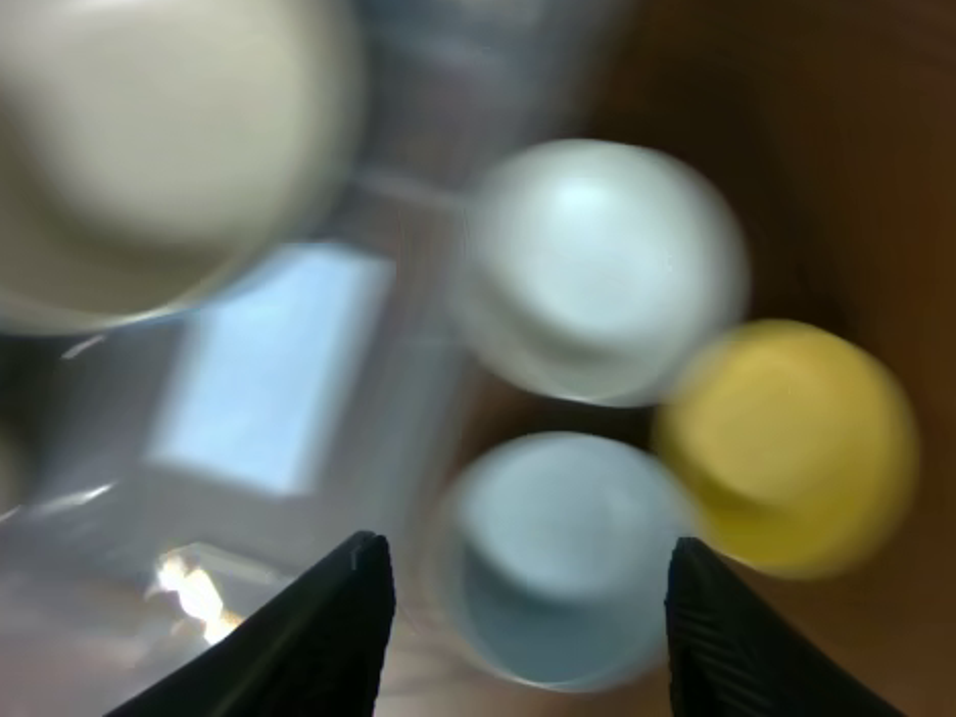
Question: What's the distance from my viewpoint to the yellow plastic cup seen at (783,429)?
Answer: 36.8 centimeters, roughly.

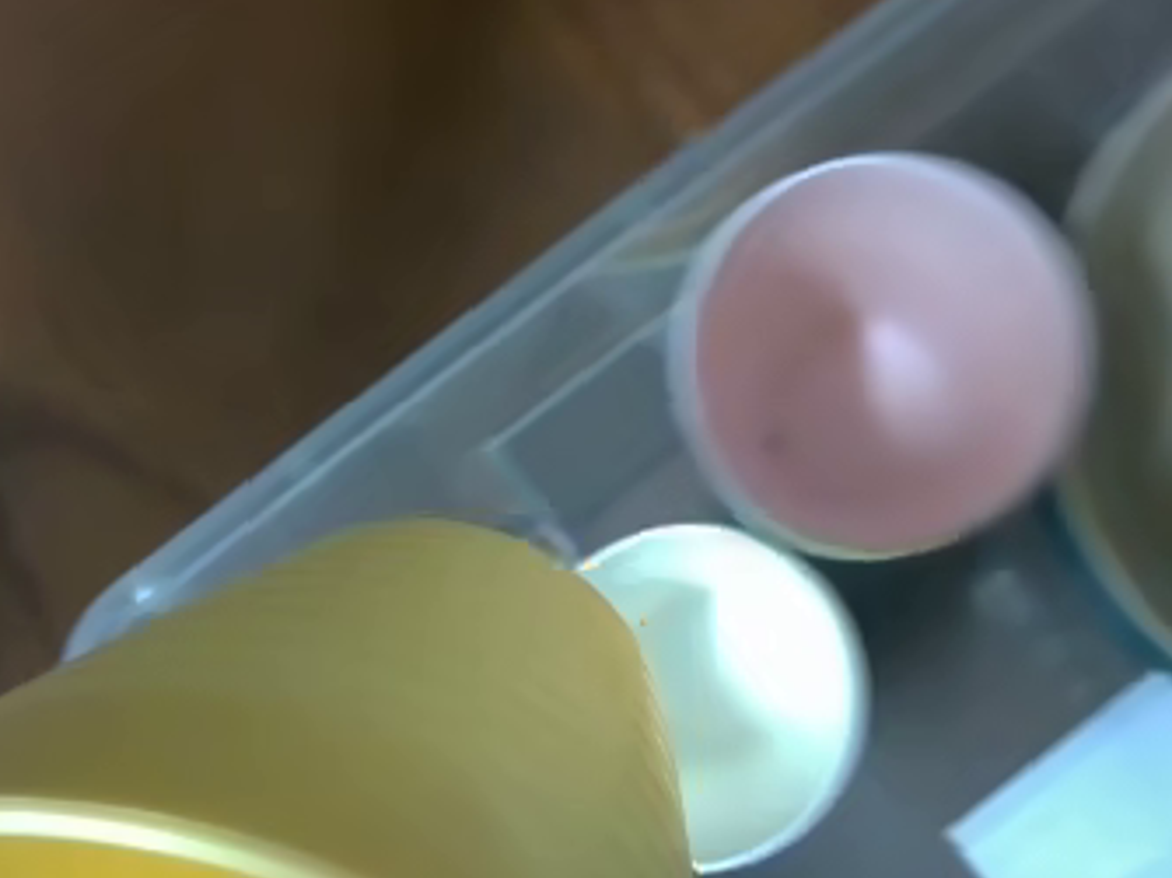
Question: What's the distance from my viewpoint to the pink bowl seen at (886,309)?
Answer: 23.0 centimeters, roughly.

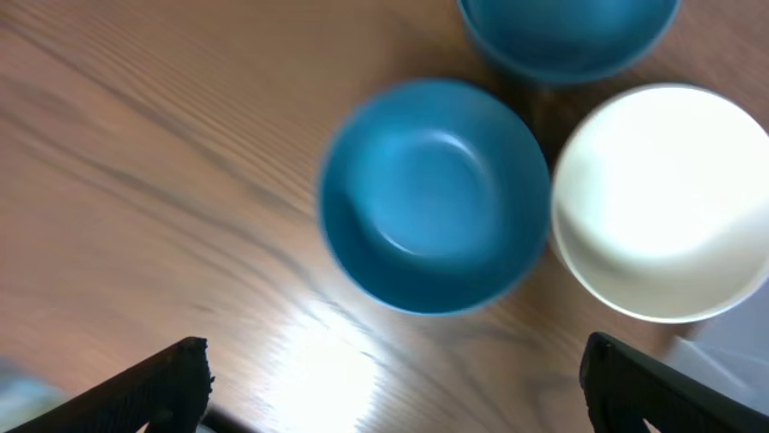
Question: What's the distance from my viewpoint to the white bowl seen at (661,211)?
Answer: 33.5 centimeters, roughly.

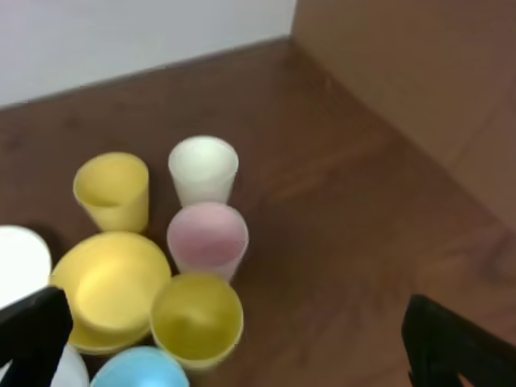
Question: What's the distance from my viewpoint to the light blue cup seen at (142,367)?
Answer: 28.2 centimeters, roughly.

